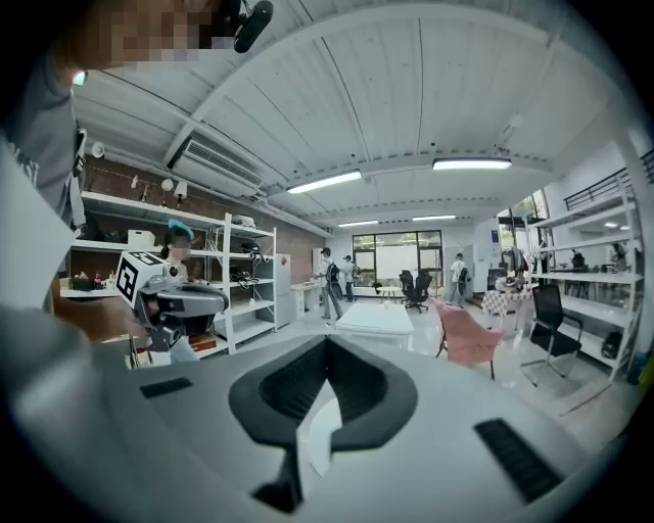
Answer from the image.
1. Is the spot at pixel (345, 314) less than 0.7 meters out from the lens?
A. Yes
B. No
B
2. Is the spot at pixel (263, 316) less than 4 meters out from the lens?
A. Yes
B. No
A
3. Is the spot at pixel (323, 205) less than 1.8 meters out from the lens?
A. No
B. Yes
A
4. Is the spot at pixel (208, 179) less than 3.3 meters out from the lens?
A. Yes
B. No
A
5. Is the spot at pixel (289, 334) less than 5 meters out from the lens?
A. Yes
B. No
A
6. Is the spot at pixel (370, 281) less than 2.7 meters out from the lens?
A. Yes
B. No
B
